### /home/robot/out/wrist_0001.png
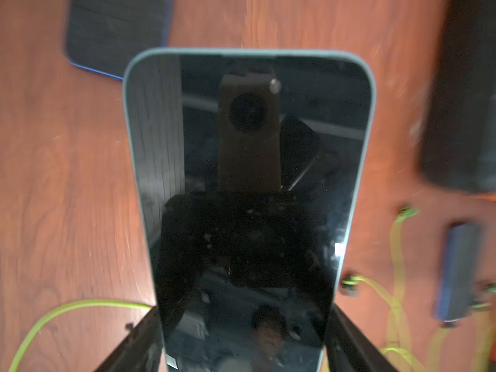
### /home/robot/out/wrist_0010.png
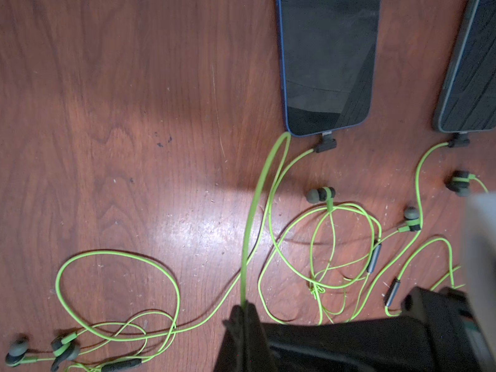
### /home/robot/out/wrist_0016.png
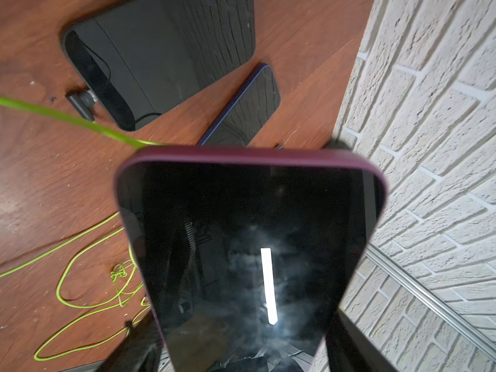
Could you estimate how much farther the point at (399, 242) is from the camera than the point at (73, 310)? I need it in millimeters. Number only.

427

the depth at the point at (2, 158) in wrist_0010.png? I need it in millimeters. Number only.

140

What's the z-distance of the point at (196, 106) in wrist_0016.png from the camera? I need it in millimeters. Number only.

217

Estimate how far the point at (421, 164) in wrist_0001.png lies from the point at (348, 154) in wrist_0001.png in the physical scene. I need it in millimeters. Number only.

300

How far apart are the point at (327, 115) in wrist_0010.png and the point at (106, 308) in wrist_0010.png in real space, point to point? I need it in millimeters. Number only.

256

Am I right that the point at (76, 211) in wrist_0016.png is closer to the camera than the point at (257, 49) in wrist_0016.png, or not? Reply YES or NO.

YES.

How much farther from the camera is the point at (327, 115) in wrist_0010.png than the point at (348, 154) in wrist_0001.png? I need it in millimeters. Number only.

105

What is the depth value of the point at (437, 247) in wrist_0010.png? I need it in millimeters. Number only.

255

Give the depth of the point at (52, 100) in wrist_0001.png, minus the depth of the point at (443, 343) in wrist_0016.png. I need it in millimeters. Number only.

-510

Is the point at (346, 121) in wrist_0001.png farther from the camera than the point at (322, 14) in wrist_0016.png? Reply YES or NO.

NO.

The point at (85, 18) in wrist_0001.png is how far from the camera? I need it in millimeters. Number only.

169

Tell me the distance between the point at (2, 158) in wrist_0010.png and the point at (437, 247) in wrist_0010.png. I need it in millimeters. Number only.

424

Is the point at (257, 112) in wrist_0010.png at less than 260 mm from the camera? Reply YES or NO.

YES.

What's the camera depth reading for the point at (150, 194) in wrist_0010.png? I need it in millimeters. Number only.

167

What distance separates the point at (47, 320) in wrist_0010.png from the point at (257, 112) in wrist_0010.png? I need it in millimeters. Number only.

257

